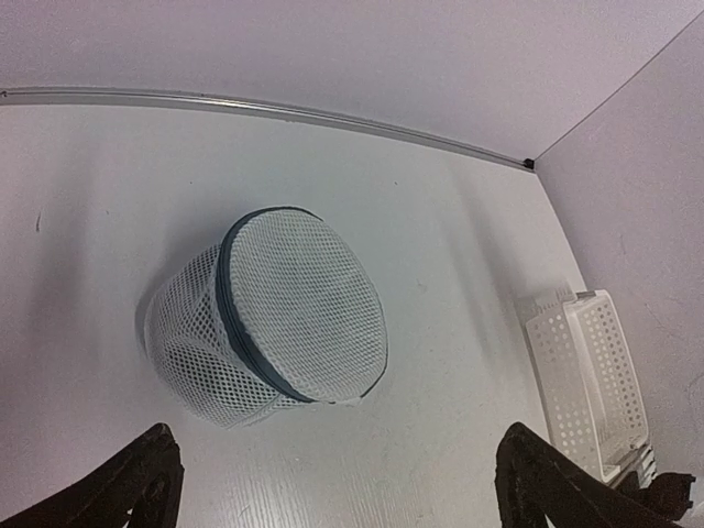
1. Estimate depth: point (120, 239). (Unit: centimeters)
35 cm.
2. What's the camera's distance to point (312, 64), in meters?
0.51 m.
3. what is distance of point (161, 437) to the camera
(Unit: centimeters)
9 cm.
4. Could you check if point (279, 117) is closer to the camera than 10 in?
No.
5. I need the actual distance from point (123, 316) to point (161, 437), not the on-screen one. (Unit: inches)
11 in.
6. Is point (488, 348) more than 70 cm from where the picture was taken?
No.
